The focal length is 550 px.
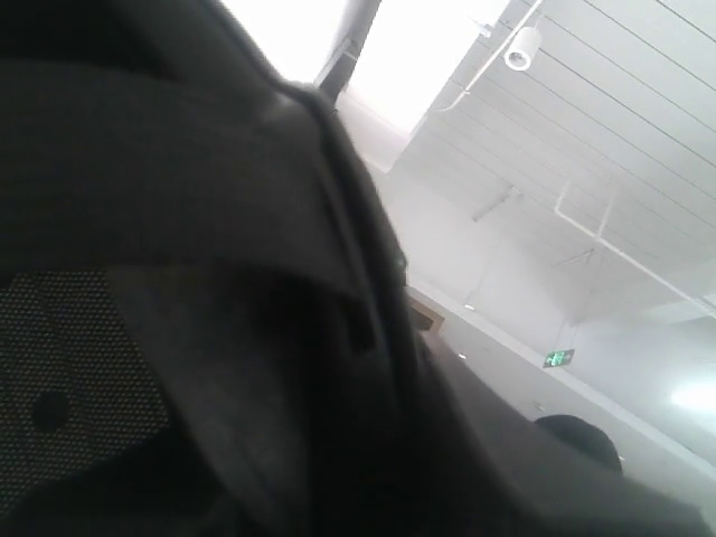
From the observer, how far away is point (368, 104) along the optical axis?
3.18 m

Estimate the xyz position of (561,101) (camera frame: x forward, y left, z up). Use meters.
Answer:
(3.390, -1.251, 0.870)

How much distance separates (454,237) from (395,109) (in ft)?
6.02

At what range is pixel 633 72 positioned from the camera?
3.06 meters

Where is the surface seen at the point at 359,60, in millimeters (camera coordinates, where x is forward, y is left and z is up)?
(2955, -17, 977)

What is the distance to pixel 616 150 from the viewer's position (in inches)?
137.33

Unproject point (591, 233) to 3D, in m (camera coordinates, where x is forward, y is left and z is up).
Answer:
(4.078, -1.729, 0.075)

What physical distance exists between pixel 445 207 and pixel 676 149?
70.82 inches

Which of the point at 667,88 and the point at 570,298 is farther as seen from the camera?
the point at 570,298

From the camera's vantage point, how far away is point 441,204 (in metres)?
4.67

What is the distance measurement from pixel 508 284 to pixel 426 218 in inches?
35.57

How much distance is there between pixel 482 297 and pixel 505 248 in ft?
1.53

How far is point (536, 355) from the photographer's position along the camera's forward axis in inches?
189.05

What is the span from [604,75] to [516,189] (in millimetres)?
1165

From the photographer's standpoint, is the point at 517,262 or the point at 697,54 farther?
the point at 517,262

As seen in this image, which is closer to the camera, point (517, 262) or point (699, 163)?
point (699, 163)

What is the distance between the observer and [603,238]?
4098mm

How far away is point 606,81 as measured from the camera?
317.2 cm

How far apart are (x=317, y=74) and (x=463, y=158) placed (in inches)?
63.98

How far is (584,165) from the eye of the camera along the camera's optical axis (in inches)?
146.90

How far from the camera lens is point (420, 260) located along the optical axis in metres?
4.77
